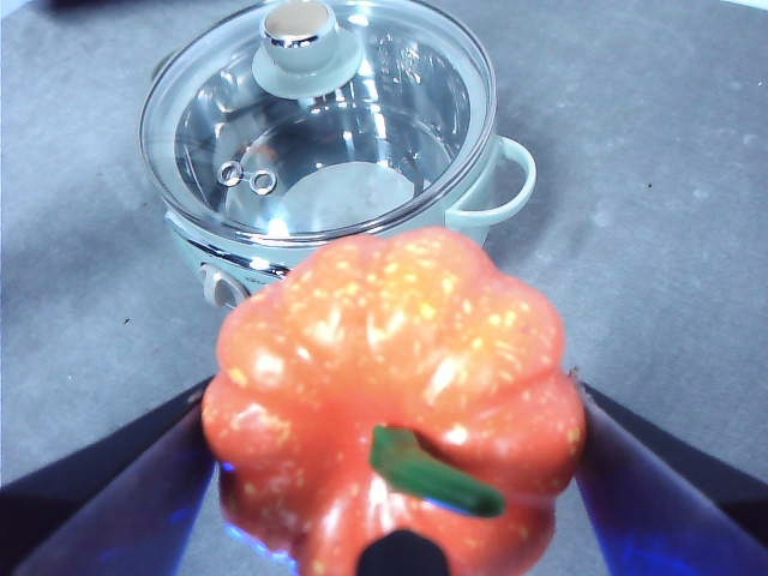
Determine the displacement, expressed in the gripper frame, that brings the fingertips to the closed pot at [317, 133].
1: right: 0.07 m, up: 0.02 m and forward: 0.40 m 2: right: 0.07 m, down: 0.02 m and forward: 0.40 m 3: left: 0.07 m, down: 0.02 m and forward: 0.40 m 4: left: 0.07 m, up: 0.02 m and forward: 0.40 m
4
